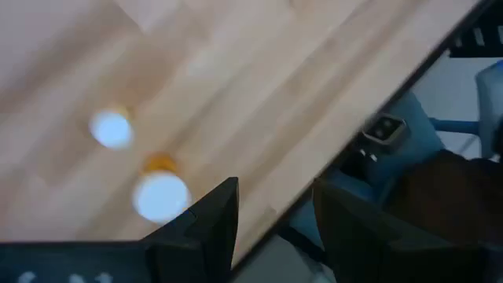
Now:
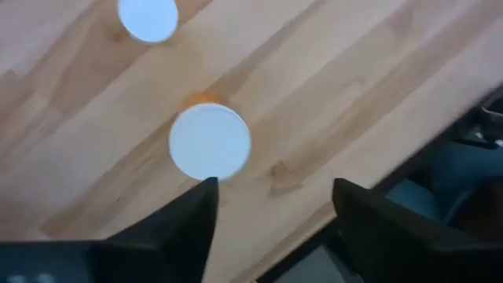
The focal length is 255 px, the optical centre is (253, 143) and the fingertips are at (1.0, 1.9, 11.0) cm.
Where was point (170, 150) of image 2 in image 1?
[135, 203]
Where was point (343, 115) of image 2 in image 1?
[262, 155]
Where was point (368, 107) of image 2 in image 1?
[281, 144]
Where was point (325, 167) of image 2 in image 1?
[258, 189]
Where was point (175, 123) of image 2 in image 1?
[137, 182]
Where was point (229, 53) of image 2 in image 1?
[171, 124]
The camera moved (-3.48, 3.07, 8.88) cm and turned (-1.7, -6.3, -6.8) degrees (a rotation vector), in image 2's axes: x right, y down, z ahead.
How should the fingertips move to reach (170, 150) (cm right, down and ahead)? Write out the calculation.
In image 1: (135, 203)
Lens distortion: small
With the camera's turn undone = (135, 203) rotated by (1.7, 6.3, 6.8) degrees = (163, 181)
Shift in y = 181 - 150 = 31 px
Pixels from centre = 181 - 143 = 38 px
Depth = (focal length * move down - pixels from centre * move ahead) / shift = (255 * 3.07 - 38 * 8.88) / 31 = (782.85 - 337.44) / 31 = 445.41 / 31 = 14.4 cm
Right of the camera = (x - centre x) * depth / focal length = (170 - 253) * 14.4 / 255 = -4.7 cm
Down from the camera = (y - centre y) * depth / focal length = (150 - 143) * 14.4 / 255 = 0.4 cm
From the fingertips = (right, down, depth) - fingertips = (-4.7, 0.4, 14.4) - (1.0, 1.9, 11.0) = (-5.7, -1.5, 3.4) cm
Between the fingers? no
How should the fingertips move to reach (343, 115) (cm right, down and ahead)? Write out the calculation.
In image 1: (262, 155)
Lens distortion: small
With the camera's turn undone = (262, 155) rotated by (1.7, 6.3, 6.8) degrees = (289, 150)
Shift in x = 289 - 343 = -54 px
Pixels from centre = 289 - 253 = 36 px
Depth = (focal length * move right - pixels from centre * move ahead) / shift = (255 * (-3.48) - 36 * 8.88) / (-54) = (-887.4 - 319.68) / (-54) = -1207.08 / (-54) = 22.4 cm
Right of the camera = (x - centre x) * depth / focal length = (343 - 253) * 22.4 / 255 = 7.9 cm
Down from the camera = (y - centre y) * depth / focal length = (115 - 143) * 22.4 / 255 = -2.5 cm
From the fingertips = (right, down, depth) - fingertips = (7.9, -2.5, 22.4) - (1.0, 1.9, 11.0) = (6.9, -4.4, 11.4) cm
Between the fingers? no
